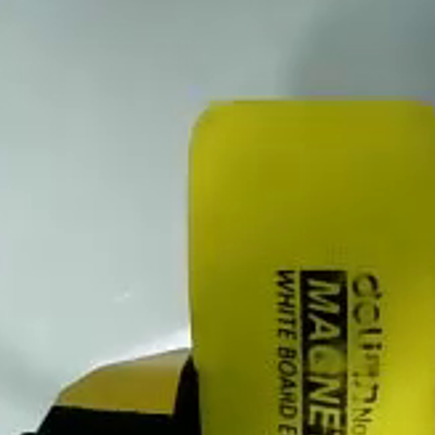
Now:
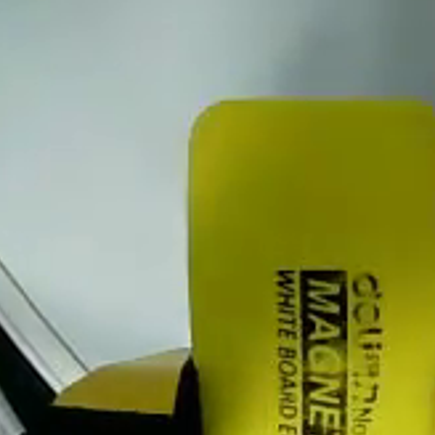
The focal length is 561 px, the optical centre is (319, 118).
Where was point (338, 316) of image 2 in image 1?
moved
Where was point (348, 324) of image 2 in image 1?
moved
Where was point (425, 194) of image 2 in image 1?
moved
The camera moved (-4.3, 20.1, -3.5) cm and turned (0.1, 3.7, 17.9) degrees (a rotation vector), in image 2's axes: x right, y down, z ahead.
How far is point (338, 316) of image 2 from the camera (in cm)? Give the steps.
In image 1: it moved, so can't triangulate
Depth by eye ≈ 9.2 cm
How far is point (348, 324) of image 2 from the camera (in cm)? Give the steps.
In image 1: it moved, so can't triangulate
Depth by eye ≈ 9.1 cm
